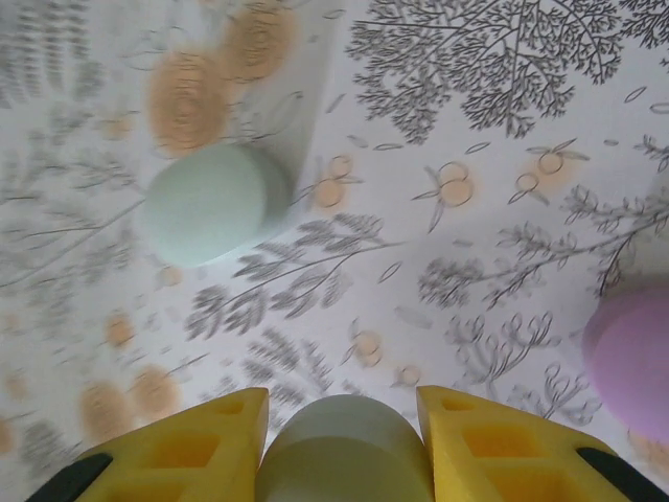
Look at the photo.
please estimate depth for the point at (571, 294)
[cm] approx. 13.1 cm
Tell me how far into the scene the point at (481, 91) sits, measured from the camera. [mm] approx. 135 mm
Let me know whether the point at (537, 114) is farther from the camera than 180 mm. nope
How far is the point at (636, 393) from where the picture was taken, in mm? approx. 107 mm
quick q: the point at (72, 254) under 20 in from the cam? yep
